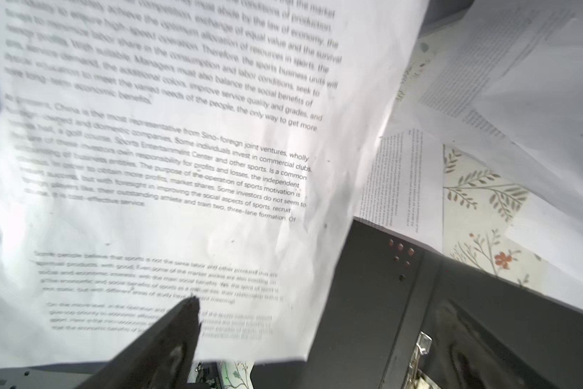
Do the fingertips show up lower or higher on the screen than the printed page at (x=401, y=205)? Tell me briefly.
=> The fingertips are lower in the shot.
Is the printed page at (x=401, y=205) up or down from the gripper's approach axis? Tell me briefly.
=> You'd move down.
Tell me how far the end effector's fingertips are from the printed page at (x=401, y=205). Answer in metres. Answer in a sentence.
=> The printed page at (x=401, y=205) is located 0.257 m from the end effector's fingertips.
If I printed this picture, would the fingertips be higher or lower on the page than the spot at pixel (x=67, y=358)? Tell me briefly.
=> The fingertips are higher in the picture.
